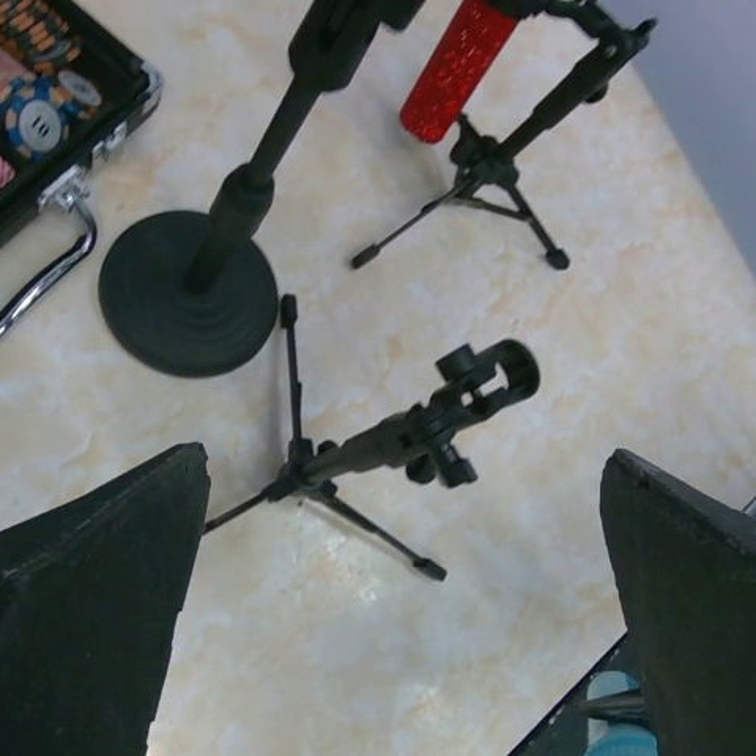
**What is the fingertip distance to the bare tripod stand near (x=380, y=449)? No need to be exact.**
About 6 inches

